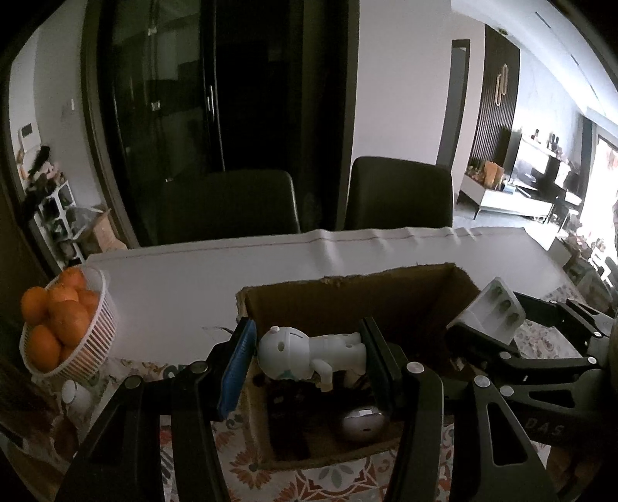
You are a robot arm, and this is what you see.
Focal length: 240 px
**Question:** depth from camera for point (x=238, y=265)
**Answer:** around 17.5 inches

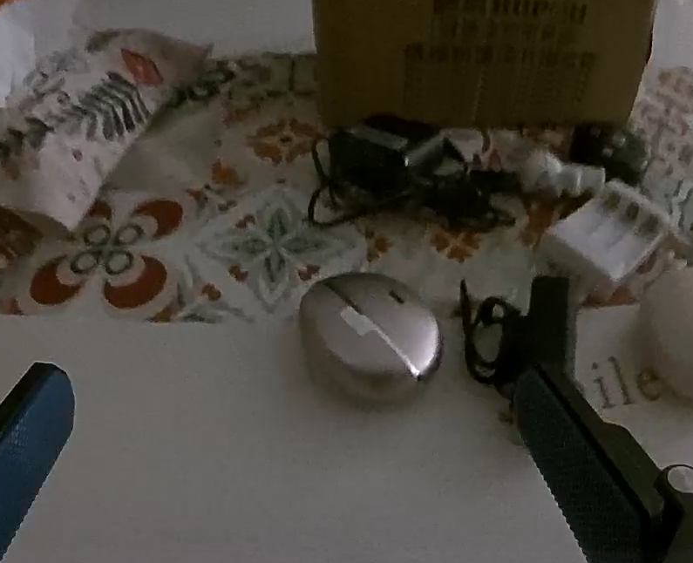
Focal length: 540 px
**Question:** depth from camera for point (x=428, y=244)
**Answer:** around 10.8 inches

